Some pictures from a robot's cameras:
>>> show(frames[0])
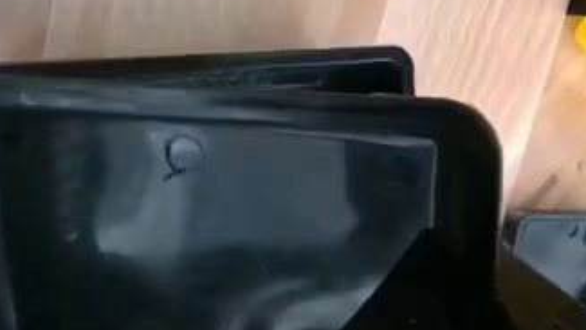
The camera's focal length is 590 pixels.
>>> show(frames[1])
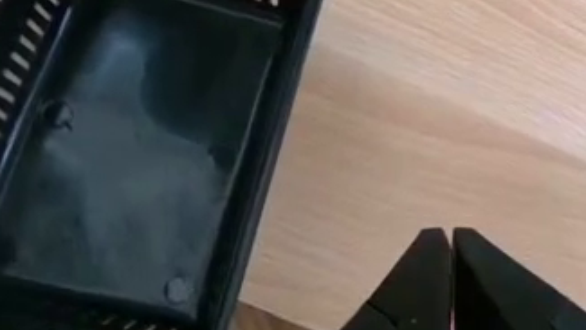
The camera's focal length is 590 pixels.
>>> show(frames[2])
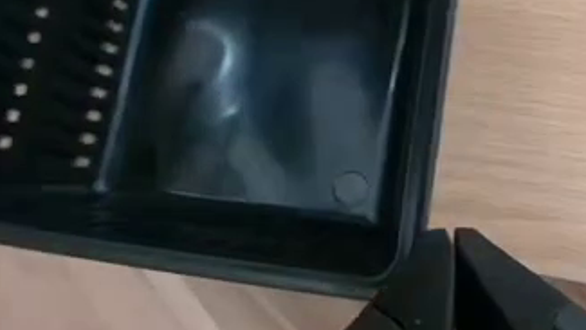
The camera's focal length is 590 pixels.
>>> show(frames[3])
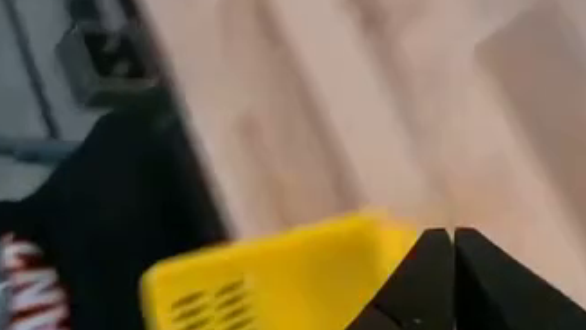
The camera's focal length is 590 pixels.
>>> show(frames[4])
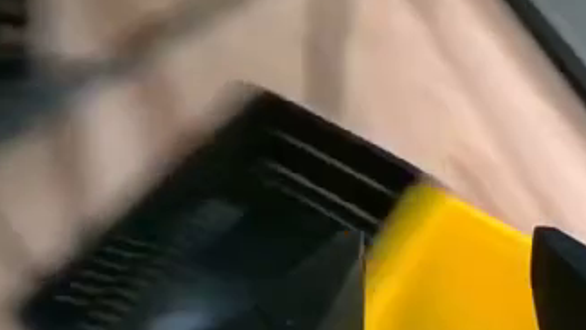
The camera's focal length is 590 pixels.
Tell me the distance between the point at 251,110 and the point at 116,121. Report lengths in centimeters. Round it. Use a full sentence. The point at 116,121 lies at a distance from the point at 251,110 of about 17cm.
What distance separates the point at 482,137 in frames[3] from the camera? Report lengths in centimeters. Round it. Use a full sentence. Relative to the camera, the point at 482,137 in frames[3] sits at a depth of 25cm.
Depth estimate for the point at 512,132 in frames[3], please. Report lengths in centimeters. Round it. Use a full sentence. The point at 512,132 in frames[3] has a depth from the camera of 24cm.
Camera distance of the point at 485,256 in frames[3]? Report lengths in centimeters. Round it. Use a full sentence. The depth of the point at 485,256 in frames[3] is 9cm.
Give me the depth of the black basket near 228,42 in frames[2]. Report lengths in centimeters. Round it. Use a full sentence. The distance from the camera to the black basket near 228,42 in frames[2] is 21cm.
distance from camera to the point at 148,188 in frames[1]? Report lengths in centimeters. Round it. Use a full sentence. The point at 148,188 in frames[1] sits 25cm from the camera.
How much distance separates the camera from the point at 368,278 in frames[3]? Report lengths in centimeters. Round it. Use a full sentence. The distance between the lens and the point at 368,278 in frames[3] is 30cm.
